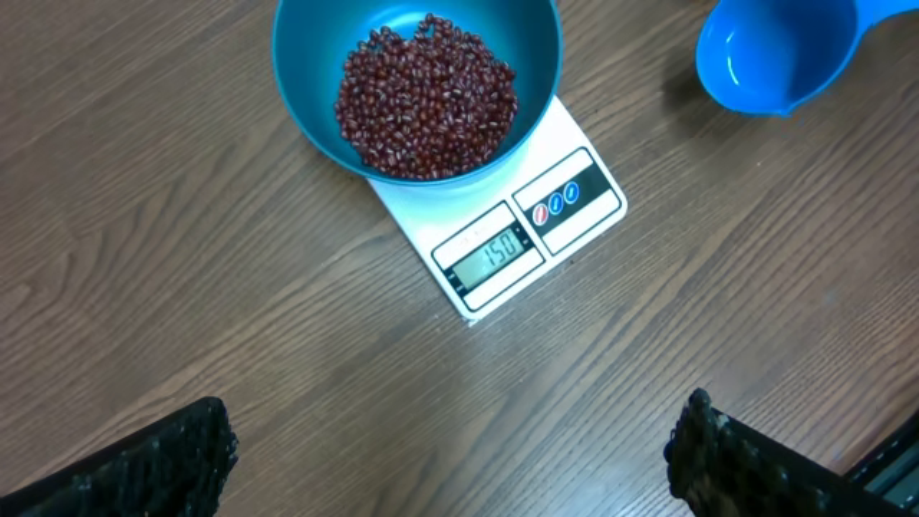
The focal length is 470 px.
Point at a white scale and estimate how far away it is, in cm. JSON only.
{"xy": [496, 227], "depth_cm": 34.5}
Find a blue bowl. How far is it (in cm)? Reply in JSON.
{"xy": [320, 28], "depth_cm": 30.3}
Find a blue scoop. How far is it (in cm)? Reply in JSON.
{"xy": [777, 43], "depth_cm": 31.7}
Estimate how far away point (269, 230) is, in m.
0.359
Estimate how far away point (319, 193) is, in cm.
36.3
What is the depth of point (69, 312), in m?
0.347
